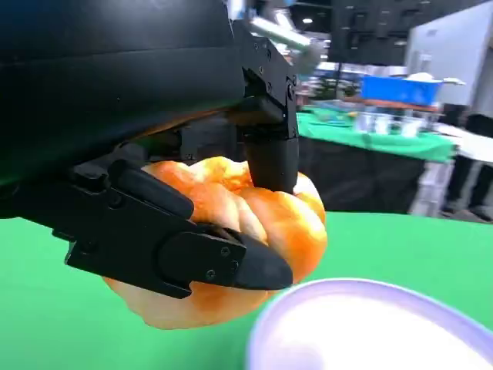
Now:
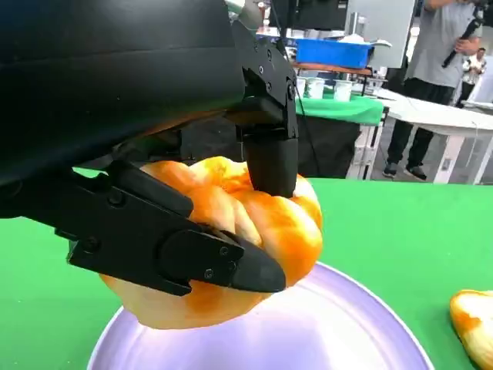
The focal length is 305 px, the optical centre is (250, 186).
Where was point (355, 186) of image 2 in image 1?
[435, 225]
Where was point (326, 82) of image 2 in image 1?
[394, 119]
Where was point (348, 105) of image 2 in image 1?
[415, 141]
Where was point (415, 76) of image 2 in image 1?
[478, 112]
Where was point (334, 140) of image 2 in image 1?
[399, 176]
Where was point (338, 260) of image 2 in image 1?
[435, 299]
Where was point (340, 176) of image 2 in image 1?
[402, 212]
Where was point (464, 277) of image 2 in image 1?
out of view
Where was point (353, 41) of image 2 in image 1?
[422, 79]
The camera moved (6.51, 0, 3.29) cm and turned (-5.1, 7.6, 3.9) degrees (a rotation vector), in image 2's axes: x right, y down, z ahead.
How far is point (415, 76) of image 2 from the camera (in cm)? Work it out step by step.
Match in image 1: (478, 112)
Lens distortion: small
Corrected for the turn = (478, 112) rotated by (5.1, -7.6, -3.9) degrees = (419, 77)
Shift in x = 419 - 415 = 4 px, too small to triangulate
Estimated depth: about 251.9 cm
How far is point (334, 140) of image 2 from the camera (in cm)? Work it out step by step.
Match in image 1: (399, 176)
Lens distortion: small
Corrected for the turn = (399, 176) rotated by (5.1, -7.6, -3.9) degrees = (351, 142)
Shift in x = 351 - 334 = 17 px
Pixels from centre = 351 - 250 = 101 px
Depth = (focal length * move right - pixels from centre * move ahead) / shift = (305 * 6.51 - 101 * 3.29) / 17 = (1985.55 - 332.29) / 17 = 1653.26 / 17 = 97.3 cm
